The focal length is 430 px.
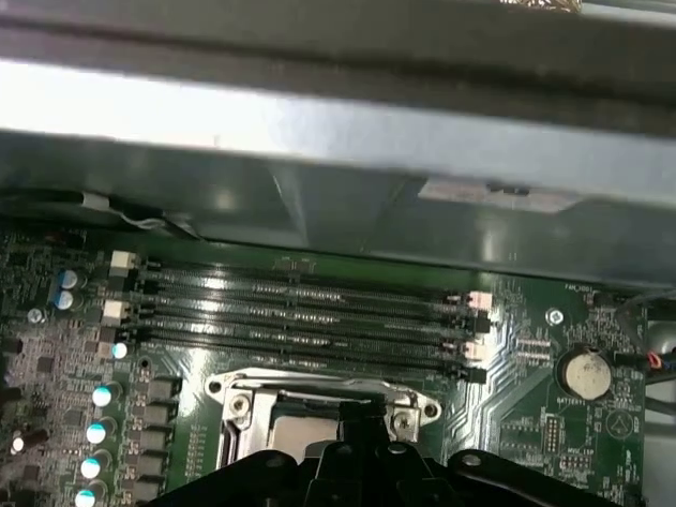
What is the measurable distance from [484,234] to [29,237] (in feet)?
0.630

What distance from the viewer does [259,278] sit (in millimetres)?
187

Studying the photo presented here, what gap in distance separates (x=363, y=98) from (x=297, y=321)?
151 millimetres

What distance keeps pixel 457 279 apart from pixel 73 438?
18.0cm

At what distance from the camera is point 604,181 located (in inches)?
1.72

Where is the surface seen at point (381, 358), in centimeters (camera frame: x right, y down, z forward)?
(1.9, 4.6, 18.5)

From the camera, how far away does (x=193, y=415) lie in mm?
181

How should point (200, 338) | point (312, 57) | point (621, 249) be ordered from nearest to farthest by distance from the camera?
point (312, 57)
point (621, 249)
point (200, 338)

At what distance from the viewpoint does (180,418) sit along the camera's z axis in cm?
18.1

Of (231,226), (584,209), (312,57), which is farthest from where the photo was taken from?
(231,226)

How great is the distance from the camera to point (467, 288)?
0.189m

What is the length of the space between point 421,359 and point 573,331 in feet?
0.232

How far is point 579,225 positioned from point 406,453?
7.3 centimetres

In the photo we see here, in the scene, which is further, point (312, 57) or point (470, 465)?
point (470, 465)

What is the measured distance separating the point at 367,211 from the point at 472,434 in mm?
126

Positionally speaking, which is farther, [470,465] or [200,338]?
[200,338]

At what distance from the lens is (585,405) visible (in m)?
0.187

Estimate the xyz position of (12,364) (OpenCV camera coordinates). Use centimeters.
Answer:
(-14.1, 4.8, 18.0)

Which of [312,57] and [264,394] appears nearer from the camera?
[312,57]

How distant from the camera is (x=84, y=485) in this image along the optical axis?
17.4 cm

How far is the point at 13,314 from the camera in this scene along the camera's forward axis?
0.601 feet

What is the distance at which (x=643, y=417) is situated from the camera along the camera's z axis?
7.39 inches

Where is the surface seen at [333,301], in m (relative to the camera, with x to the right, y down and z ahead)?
(-0.002, 0.021, 0.187)
